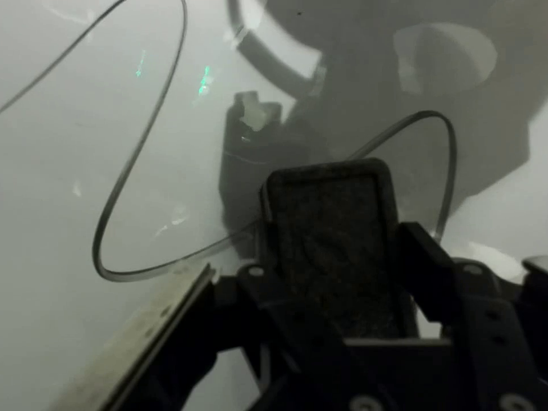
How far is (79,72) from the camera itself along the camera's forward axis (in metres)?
0.213

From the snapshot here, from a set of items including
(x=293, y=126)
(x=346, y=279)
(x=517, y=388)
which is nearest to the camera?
(x=517, y=388)

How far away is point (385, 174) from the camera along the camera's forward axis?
0.163m

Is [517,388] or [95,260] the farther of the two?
[95,260]

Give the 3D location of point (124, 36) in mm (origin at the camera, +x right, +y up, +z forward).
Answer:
(-79, 90, 221)

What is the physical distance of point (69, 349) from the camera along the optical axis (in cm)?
18.0

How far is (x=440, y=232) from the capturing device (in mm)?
215

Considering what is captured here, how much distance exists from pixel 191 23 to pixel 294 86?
66 mm

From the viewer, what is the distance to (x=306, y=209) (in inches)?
6.22

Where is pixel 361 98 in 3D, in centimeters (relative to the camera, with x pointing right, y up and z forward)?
(4.7, 5.8, 22.8)

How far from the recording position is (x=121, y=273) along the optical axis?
19.1 cm

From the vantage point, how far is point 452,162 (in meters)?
0.225

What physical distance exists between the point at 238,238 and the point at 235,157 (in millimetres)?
41

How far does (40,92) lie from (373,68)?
175 millimetres

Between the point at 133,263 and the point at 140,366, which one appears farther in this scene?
the point at 133,263

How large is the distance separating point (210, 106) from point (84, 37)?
76mm

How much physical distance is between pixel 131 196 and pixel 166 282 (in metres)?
0.097

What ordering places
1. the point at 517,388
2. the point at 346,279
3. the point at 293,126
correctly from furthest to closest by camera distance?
the point at 293,126 → the point at 346,279 → the point at 517,388

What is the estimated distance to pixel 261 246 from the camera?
0.143 m

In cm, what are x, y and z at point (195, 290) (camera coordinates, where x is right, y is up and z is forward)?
(-2.1, -2.3, 11.0)

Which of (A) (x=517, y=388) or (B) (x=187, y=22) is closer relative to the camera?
(A) (x=517, y=388)

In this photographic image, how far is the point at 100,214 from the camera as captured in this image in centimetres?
19.6
